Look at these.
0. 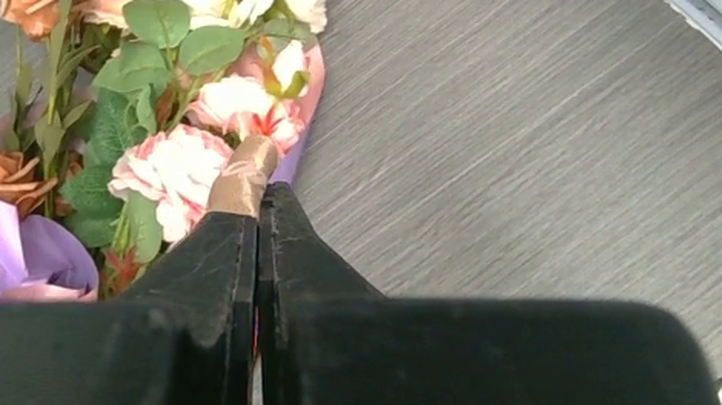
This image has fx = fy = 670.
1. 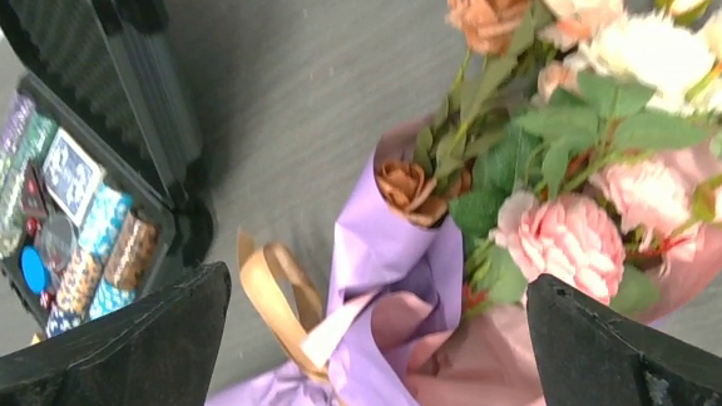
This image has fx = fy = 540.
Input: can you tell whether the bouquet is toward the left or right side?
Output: right
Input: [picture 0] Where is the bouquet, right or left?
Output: left
